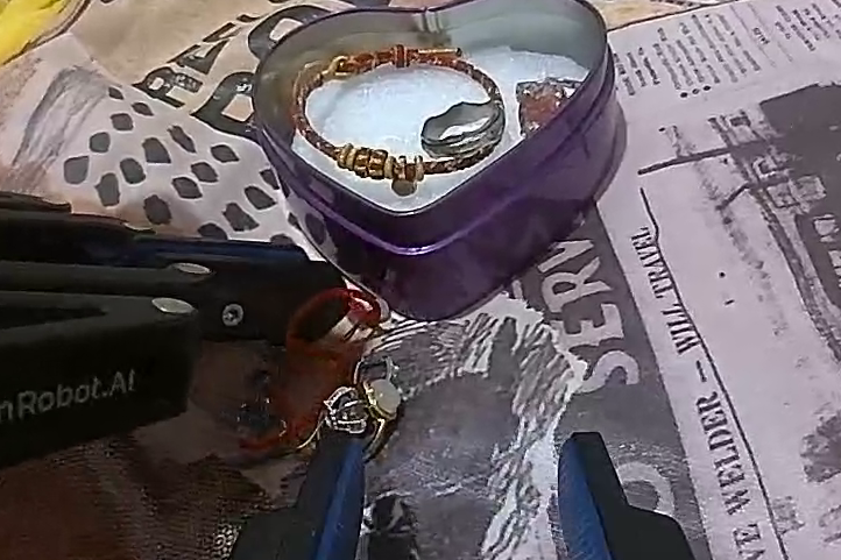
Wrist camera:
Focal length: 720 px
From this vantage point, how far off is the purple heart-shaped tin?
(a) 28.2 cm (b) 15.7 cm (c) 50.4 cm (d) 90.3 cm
(b) 15.7 cm

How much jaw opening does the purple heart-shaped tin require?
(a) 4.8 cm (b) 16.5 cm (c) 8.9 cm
(c) 8.9 cm

